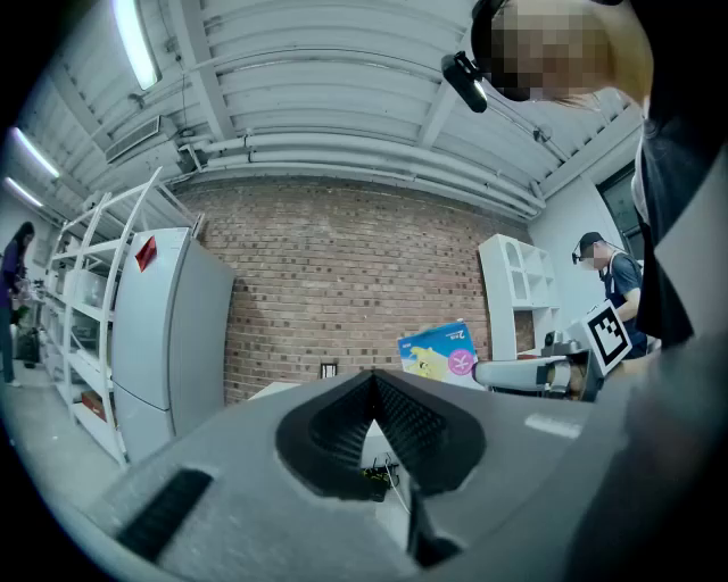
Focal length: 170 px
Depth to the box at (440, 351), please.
0.6ft.
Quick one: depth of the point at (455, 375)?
0.6ft.
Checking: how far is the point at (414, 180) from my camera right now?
4.7ft.
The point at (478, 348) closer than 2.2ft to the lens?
No.
